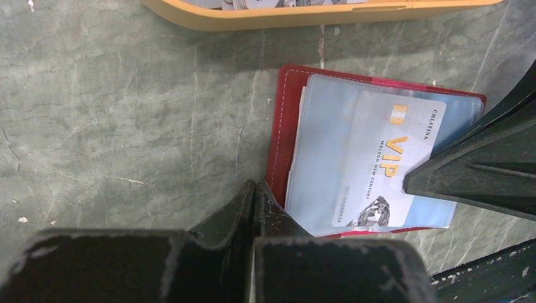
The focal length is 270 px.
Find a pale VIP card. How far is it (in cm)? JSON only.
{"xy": [397, 120], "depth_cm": 15.9}
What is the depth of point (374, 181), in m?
0.168
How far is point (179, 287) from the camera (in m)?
0.035
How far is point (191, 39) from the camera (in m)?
0.123
